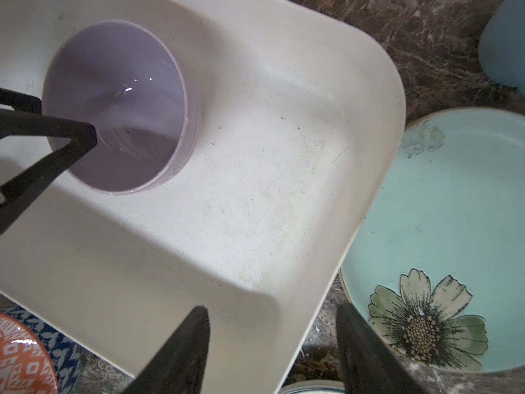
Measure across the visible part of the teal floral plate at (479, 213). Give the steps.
Real size ≈ 19.7 cm
Edges: (470, 108), (470, 372)
Apparent size = 372 − 108 = 264 px
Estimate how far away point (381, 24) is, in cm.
19.8
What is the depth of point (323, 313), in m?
0.22
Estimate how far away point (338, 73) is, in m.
0.18
